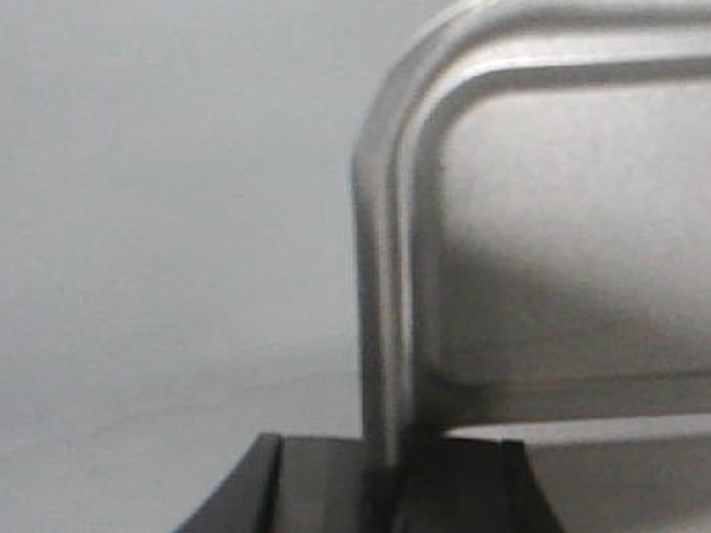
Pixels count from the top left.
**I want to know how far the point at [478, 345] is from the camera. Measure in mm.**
129 mm

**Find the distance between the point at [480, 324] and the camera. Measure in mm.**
130 mm

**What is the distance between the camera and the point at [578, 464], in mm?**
164 mm

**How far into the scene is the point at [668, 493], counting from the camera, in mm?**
142 mm

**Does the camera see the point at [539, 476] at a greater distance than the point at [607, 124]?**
yep

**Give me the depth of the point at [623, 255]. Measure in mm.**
123 mm

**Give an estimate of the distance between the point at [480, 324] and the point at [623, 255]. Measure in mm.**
20 mm

